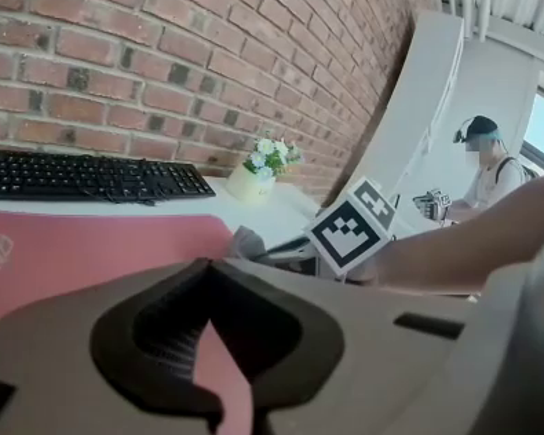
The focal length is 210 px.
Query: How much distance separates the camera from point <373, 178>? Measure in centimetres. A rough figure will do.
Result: Around 118 cm.
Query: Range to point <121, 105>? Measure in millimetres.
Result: Around 285 mm.
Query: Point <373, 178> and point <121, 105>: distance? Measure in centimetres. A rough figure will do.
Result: Around 125 cm.
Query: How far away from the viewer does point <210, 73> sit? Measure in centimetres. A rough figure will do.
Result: Around 37 cm.
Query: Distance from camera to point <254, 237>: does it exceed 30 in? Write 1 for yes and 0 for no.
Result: 0
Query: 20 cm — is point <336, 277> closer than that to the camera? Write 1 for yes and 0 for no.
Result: 0
